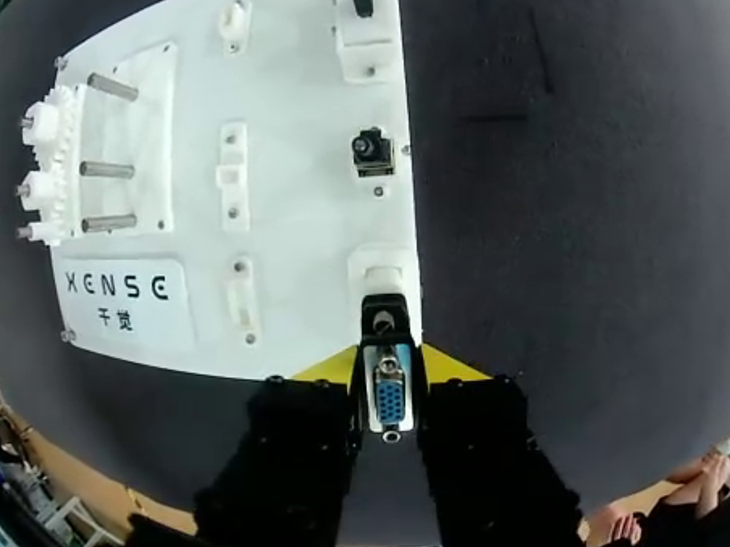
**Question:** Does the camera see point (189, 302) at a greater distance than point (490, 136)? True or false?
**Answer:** true

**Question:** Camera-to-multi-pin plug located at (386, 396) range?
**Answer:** 10.3 centimeters

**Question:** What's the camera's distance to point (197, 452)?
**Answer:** 22.6 centimeters

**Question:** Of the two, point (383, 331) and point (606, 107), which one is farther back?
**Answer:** point (606, 107)

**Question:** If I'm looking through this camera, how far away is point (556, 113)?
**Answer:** 15.5 centimeters

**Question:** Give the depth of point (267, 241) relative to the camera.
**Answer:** 17.7 centimeters

